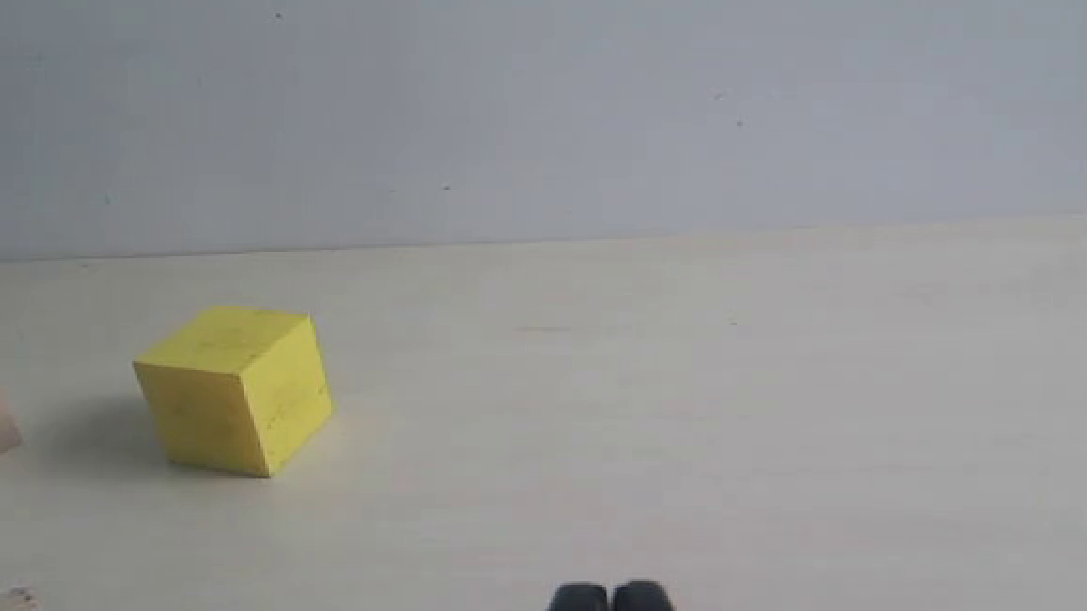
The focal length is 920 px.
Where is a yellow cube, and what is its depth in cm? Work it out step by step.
Pixel: (236, 391)
Endpoints: (215, 308), (253, 475)
Size in the image = √((253 − 215)² + (475 − 308)²) = 171 px
Actual size ≈ 8.9 cm
Depth = focal length × actual size / size in the image = 920 × 8.9 / 171 = 47.9 cm
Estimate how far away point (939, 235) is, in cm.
67.3
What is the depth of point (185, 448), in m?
0.47
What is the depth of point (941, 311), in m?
0.58
